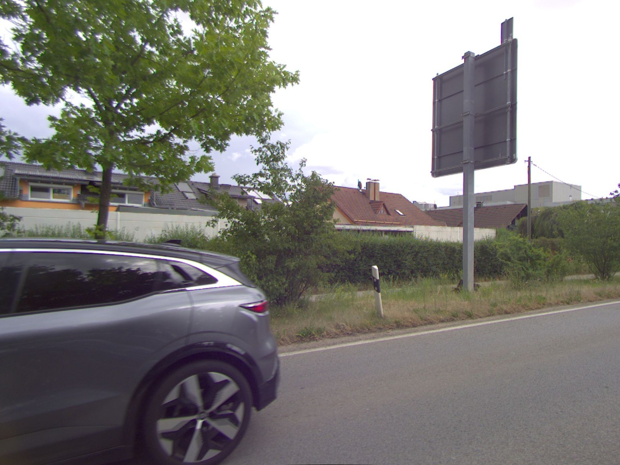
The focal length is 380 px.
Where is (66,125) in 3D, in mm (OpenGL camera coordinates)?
(-3649, 1539, -5982)

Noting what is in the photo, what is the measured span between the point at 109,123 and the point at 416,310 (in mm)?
6290

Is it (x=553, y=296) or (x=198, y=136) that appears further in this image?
(x=553, y=296)

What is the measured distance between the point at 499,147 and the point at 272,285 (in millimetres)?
10758

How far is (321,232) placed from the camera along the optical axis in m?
9.49

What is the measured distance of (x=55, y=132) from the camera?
574 centimetres

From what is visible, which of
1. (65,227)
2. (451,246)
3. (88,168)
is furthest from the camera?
(451,246)

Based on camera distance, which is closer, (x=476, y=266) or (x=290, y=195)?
(x=290, y=195)

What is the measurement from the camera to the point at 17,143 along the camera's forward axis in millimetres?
5602

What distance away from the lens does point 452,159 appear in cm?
1309

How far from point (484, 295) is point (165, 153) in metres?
7.68

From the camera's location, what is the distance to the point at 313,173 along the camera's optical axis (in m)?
8.66

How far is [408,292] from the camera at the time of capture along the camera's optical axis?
10922 mm

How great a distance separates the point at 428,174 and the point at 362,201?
27.9 m

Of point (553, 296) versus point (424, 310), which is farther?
point (553, 296)

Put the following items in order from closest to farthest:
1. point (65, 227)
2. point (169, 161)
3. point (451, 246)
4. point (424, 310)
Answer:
point (169, 161) < point (424, 310) < point (65, 227) < point (451, 246)

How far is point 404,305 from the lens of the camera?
827cm

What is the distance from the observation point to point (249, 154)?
725 centimetres

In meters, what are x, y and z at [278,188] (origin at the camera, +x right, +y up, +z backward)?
(-0.59, 0.81, -7.35)

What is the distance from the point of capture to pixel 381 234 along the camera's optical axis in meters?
16.0

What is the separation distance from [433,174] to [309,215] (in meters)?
7.92

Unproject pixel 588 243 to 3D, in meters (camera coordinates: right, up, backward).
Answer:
(11.12, -0.43, -14.59)

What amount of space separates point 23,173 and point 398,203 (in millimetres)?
35266
